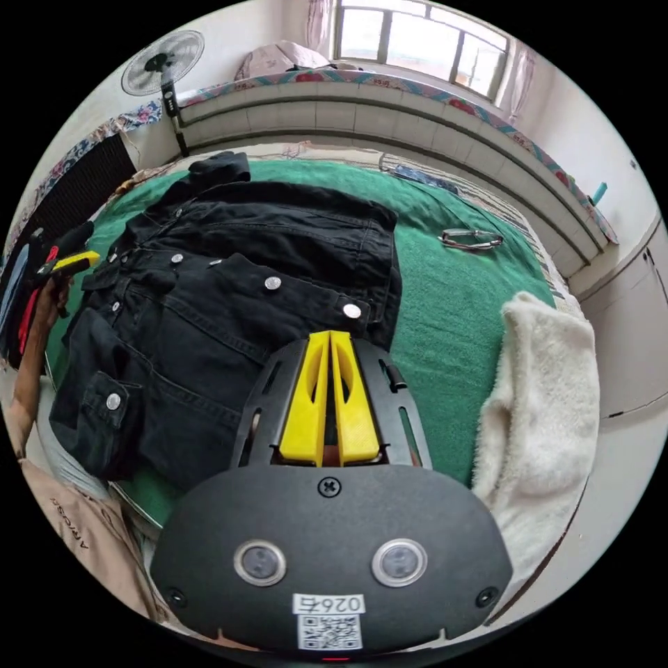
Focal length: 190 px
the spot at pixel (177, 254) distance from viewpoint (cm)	24
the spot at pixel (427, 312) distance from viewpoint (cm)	24
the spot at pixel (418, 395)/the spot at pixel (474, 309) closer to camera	spot at pixel (418, 395)
